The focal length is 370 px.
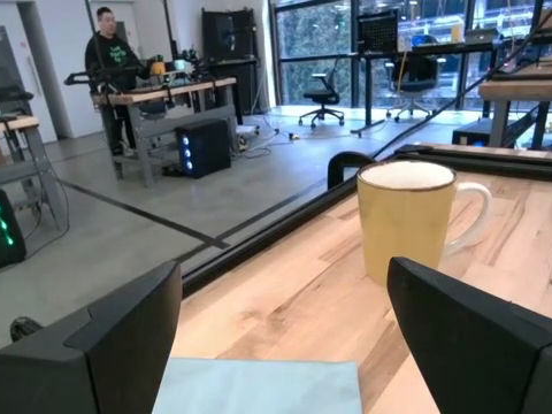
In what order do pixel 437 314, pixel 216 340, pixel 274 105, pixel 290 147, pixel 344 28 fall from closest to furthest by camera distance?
pixel 437 314 → pixel 216 340 → pixel 290 147 → pixel 344 28 → pixel 274 105

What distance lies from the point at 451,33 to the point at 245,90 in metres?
2.385

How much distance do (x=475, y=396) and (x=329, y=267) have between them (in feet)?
1.284

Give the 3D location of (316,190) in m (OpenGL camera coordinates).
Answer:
(0.322, 0.133, -3.045)

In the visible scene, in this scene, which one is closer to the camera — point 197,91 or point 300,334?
point 300,334

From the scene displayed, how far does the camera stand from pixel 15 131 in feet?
7.964

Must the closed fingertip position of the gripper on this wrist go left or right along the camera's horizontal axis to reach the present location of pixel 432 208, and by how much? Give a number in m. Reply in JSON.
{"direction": "right", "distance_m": 0.148}

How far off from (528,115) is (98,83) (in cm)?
328.1

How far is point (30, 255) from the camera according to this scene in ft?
7.648

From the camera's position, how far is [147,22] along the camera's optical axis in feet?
16.533

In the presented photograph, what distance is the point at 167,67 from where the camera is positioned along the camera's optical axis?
337.4 cm

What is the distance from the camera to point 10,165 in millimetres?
2407

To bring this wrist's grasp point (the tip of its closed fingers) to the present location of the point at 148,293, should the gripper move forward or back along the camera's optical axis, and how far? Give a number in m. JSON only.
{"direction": "back", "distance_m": 0.030}

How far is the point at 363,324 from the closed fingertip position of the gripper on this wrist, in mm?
283

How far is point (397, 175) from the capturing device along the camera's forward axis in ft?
1.319

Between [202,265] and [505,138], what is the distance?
1887 mm

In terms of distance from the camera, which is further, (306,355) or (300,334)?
(300,334)

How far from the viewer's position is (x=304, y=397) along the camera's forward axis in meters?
0.281

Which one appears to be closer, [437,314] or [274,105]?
[437,314]

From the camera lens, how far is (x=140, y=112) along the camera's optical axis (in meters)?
3.503

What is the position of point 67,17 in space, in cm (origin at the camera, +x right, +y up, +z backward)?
(-279.4, 253.3, -476.7)

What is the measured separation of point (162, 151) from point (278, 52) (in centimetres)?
278.6

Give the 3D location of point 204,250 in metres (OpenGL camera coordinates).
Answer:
(-0.441, -0.263, -2.244)

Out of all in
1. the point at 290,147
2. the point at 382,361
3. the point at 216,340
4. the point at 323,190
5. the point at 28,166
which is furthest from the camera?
the point at 290,147

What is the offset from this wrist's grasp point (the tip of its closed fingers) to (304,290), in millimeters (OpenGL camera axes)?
(29, -74, -312)

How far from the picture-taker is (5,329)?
1.666m

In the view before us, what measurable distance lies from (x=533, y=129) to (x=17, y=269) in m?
3.390
